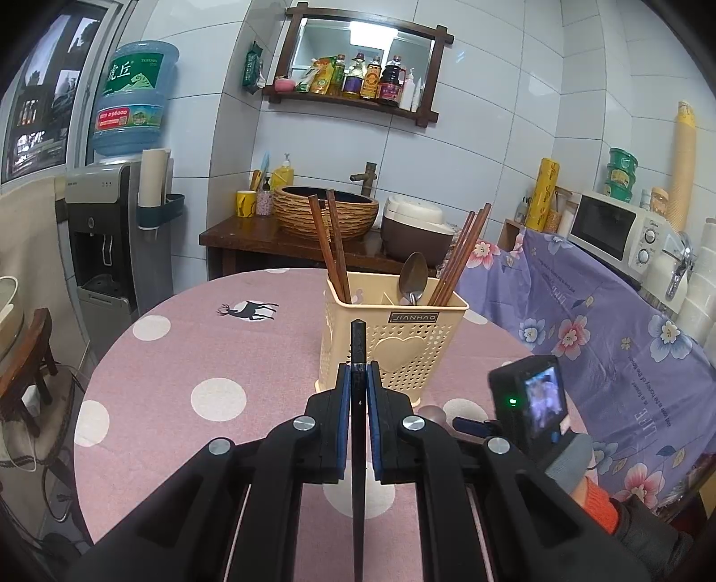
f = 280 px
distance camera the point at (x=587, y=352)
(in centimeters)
It's roughly 60.3cm from the lens.
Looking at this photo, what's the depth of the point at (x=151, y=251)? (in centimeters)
Roughly 71.4cm.
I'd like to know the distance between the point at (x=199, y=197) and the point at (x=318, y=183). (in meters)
About 0.549m, straight-line.
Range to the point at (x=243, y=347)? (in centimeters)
I'd estimate 37.3cm.
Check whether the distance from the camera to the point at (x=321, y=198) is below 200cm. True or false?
True.
